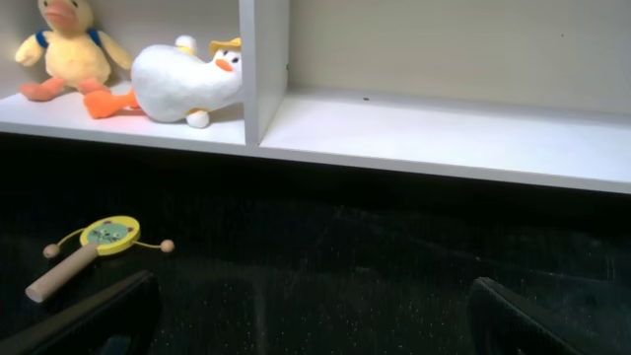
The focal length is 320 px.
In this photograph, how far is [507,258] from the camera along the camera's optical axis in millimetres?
329

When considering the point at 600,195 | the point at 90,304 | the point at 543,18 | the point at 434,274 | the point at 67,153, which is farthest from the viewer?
the point at 67,153

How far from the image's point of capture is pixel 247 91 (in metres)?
0.29

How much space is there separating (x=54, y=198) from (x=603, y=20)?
687 millimetres

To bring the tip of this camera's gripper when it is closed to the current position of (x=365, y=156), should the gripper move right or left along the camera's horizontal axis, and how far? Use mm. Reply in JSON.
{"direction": "right", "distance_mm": 49}

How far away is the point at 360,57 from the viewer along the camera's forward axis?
44.1 centimetres

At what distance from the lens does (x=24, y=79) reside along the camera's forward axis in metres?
0.40

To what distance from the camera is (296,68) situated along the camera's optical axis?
457 millimetres

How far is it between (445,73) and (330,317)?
0.36m

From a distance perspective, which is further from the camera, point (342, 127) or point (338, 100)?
point (338, 100)

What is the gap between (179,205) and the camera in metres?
0.37

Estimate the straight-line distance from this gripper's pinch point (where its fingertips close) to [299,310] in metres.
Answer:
0.18

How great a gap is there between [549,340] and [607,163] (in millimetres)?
370

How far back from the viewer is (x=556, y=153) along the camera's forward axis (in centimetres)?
34.1

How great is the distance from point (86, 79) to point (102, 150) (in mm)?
112

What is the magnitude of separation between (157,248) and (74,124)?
15.8 centimetres

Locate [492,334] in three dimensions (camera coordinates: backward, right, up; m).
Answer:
(-0.084, 0.047, -0.041)

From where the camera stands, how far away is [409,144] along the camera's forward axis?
1.096 feet

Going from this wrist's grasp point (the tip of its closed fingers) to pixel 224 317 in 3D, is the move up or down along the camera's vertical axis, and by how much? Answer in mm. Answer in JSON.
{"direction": "down", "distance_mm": 79}

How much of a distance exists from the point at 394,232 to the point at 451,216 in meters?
0.08

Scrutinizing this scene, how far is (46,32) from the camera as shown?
0.38 m

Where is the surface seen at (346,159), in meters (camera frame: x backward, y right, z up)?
(-0.310, 0.031, 0.020)

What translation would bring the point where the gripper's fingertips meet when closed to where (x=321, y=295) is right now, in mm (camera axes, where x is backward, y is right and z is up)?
(-181, 7, -69)

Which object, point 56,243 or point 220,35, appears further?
point 220,35

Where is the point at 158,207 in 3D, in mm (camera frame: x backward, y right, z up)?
(-366, -177, -31)

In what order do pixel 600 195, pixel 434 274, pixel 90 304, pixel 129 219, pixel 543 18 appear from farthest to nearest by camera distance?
1. pixel 543 18
2. pixel 600 195
3. pixel 129 219
4. pixel 434 274
5. pixel 90 304
